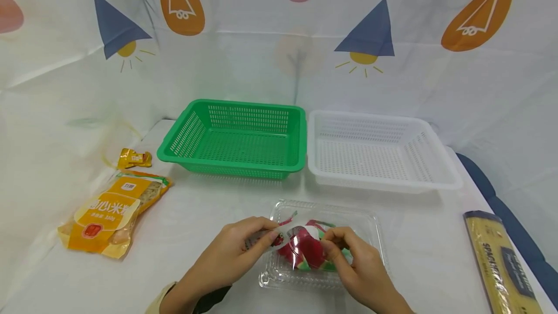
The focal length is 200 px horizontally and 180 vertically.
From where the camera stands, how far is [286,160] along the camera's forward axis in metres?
0.581

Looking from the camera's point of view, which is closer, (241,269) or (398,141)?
(241,269)

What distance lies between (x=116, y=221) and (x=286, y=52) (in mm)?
576

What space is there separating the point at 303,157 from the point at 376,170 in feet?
0.812

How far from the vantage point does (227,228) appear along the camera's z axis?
10.02 inches

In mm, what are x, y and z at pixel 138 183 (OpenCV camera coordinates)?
(-342, 70, 488)

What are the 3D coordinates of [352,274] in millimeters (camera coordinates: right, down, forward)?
(91, 161, 248)

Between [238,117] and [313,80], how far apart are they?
262 millimetres

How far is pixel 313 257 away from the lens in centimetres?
34.7

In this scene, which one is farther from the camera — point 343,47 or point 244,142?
point 244,142

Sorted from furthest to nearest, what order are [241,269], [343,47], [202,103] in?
[202,103]
[343,47]
[241,269]

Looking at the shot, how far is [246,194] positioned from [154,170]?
0.877ft

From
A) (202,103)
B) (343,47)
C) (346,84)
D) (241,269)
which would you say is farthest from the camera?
(202,103)

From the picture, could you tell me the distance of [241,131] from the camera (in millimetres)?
659

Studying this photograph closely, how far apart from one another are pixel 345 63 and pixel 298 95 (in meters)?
0.150

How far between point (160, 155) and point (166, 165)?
0.403ft

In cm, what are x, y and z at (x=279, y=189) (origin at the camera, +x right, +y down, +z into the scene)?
(0.2, 9.2, 53.2)

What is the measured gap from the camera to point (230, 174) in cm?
55.6

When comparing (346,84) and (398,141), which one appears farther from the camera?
(398,141)

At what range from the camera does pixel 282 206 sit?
407mm

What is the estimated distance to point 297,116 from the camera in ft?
1.936

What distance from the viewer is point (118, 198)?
1.468ft

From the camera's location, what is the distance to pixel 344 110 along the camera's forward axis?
23.48 inches
